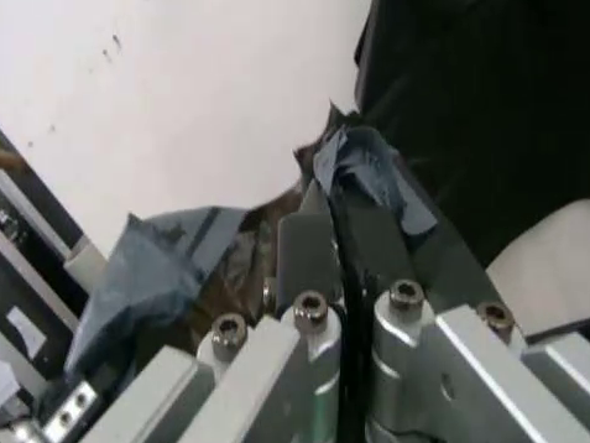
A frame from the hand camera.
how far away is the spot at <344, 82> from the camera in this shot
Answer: About 51.7 centimeters.
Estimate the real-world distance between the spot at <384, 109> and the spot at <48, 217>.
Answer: About 115.7 centimeters.
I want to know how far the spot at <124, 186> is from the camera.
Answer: About 71.8 centimeters.
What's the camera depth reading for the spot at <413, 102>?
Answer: About 45.9 centimeters.
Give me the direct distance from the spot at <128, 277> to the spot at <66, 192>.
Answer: About 63.6 centimeters.
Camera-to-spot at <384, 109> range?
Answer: About 46.9 centimeters.
